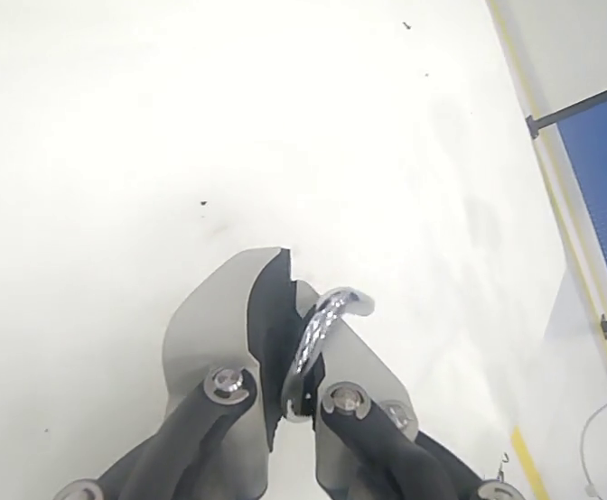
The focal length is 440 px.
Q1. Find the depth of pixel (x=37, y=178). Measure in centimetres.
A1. 13 cm

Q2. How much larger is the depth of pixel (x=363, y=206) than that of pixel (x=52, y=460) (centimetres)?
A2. 13 cm

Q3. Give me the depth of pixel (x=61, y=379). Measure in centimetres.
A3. 12 cm

